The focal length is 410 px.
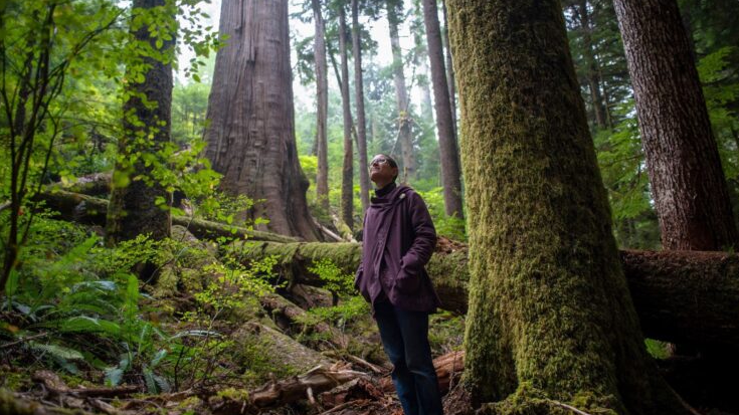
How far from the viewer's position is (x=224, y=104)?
10216 mm

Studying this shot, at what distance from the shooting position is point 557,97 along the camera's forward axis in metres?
2.86

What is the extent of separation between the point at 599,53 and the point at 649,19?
6.48 metres

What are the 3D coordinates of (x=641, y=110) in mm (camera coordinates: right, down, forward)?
(2994, -1073, 4495)

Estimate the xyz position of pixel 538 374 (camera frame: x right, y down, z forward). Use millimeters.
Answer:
(1016, 1004, 2461)

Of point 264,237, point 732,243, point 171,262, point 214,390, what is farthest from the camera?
point 264,237

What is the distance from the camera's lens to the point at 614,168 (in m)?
6.59

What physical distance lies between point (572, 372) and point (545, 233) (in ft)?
2.74

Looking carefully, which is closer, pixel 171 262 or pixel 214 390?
pixel 214 390

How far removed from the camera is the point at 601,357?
2.37 meters

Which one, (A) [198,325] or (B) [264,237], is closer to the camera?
(A) [198,325]

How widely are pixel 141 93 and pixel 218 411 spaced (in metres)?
2.11

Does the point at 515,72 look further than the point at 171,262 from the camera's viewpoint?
No

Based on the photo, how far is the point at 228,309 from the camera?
530cm

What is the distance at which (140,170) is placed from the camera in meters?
5.62

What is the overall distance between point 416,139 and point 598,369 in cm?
2868

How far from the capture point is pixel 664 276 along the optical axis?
3.01 meters

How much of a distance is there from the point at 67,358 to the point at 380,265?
8.07 ft

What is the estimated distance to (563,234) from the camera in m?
2.62

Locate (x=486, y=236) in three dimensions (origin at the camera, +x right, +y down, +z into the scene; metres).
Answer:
(0.86, 0.21, 3.00)

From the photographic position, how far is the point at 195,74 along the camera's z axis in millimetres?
2684

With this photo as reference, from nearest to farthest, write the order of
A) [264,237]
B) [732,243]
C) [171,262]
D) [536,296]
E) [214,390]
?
[536,296]
[214,390]
[732,243]
[171,262]
[264,237]

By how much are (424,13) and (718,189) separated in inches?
400
